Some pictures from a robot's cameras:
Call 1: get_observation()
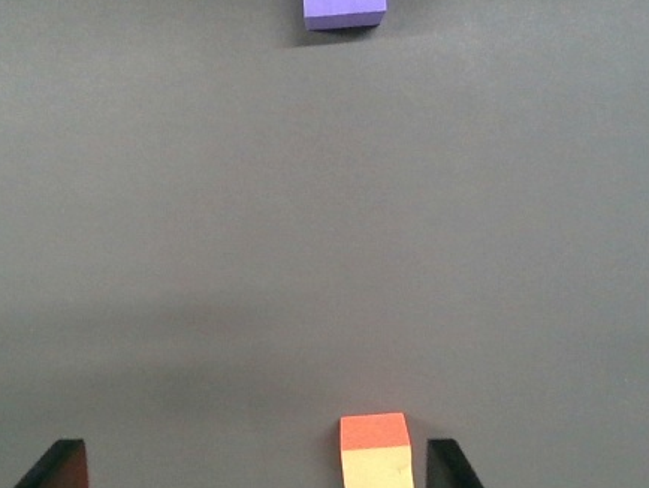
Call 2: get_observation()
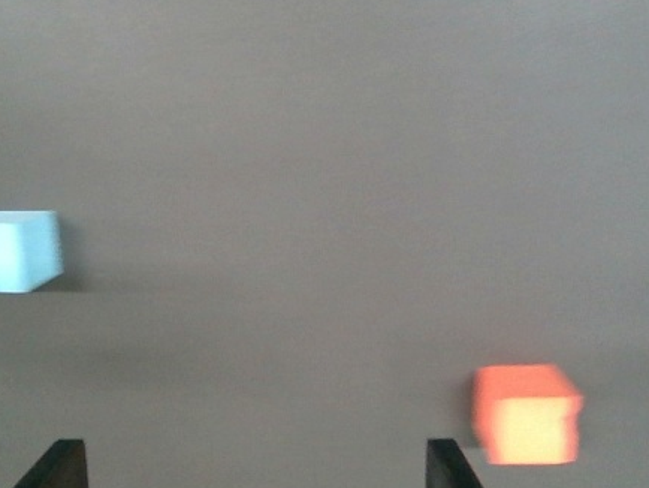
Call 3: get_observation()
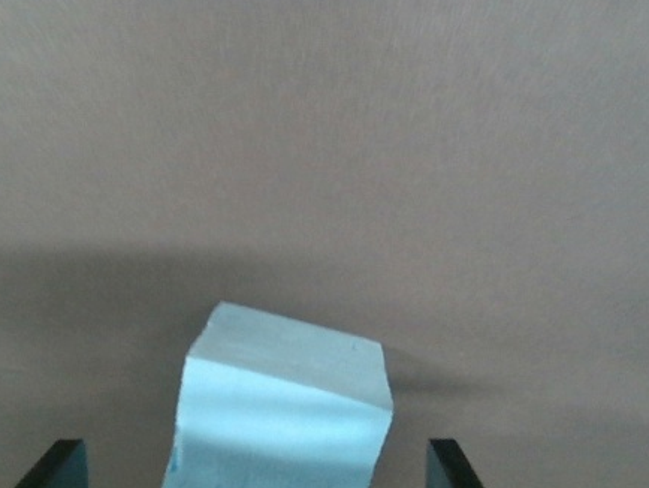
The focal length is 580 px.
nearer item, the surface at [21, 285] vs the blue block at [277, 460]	blue block at [277, 460]
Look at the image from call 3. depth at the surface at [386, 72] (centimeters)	20.6
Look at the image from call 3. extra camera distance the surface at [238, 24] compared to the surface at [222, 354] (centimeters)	4.0
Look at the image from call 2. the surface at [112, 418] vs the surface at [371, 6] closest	surface at [371, 6]
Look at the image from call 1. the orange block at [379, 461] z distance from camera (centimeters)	50.2
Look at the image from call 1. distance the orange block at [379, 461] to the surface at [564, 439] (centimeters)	19.0
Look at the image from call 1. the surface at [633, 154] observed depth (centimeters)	50.9
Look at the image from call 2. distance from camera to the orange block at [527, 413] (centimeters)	49.1
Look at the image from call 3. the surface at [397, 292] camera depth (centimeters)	21.8
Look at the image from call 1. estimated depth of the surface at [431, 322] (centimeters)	54.0
